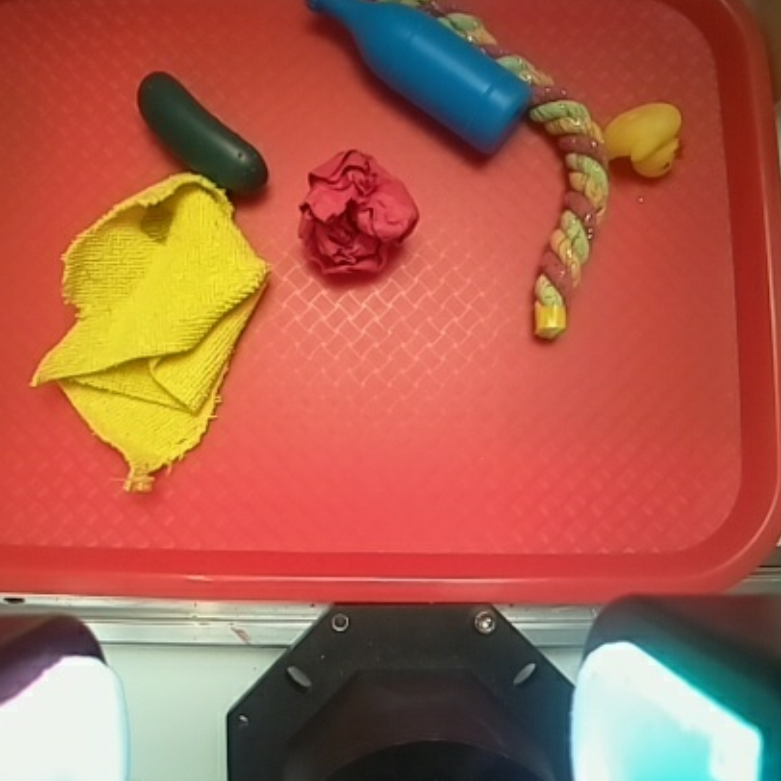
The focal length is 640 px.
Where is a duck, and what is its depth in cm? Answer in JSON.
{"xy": [645, 139], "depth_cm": 25.3}
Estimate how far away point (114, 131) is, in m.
0.279
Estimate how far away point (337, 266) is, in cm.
26.1
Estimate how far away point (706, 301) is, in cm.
26.8
